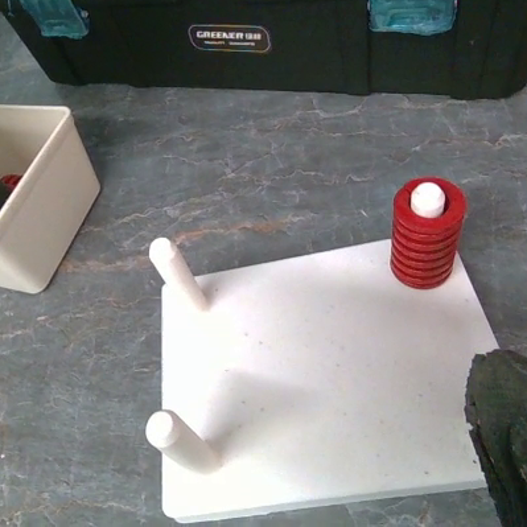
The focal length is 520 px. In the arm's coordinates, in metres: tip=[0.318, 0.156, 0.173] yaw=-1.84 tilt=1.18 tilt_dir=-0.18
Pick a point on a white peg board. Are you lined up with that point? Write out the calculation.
White peg board: at (321, 369)
Where the gripper would land if it went straight down: (298, 525)
Offset right in the picture ≈ 0.019 m
Offset up in the picture ≈ 0.059 m
Picture right, in the arm's axes = (cos(yaw), sin(yaw)) = (cos(-1.84), sin(-1.84)) = (-0.266, -0.964)
Picture up, in the arm's axes = (-sin(yaw), cos(yaw)) = (0.964, -0.266)
Move = offset right × picture right + offset up × picture up = 0.019 × (-0.266, -0.964) + 0.059 × (0.964, -0.266) = (0.052, -0.034) m
New position = tip + move = (0.318, 0.156) + (0.052, -0.034) = (0.370, 0.122) m
Distance to move = √(0.052² + (-0.034)²) = 0.062 m
Lined up (within 0.02 m)? 0.062 ≥ 0.02, so no
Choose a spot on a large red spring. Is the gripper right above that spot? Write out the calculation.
Large red spring: at (424, 243)
Where the gripper would land if it went straight down: (298, 525)
Offset right in the picture ≈ 0.070 m
Offset up in the picture ≈ 0.093 m
Picture right, in the arm's axes = (cos(yaw), sin(yaw)) = (cos(-1.84), sin(-1.84)) = (-0.266, -0.964)
Picture up, in the arm's axes = (-sin(yaw), cos(yaw)) = (0.964, -0.266)
Move = offset right × picture right + offset up × picture up = 0.070 × (-0.266, -0.964) + 0.093 × (0.964, -0.266) = (0.071, -0.092) m
New position = tip + move = (0.318, 0.156) + (0.071, -0.092) = (0.389, 0.064) m
Distance to move = √(0.071² + (-0.092)²) = 0.116 m
Lined up (within 0.02 m)? 0.116 ≥ 0.02, so no
